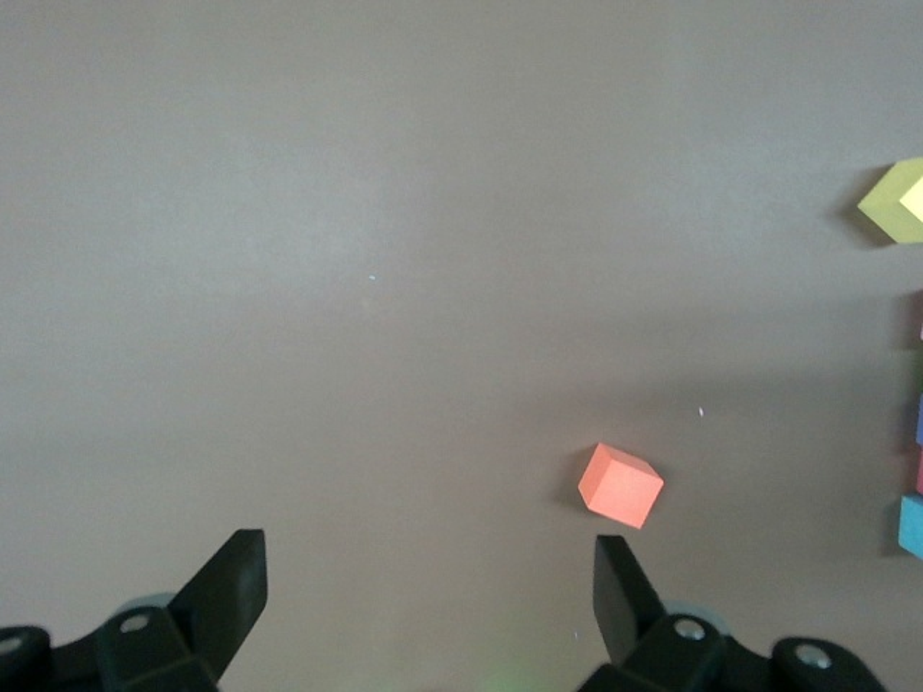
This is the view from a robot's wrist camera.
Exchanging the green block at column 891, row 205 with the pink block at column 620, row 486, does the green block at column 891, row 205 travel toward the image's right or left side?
left
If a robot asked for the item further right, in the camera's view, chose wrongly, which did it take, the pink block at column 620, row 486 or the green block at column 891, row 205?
the pink block
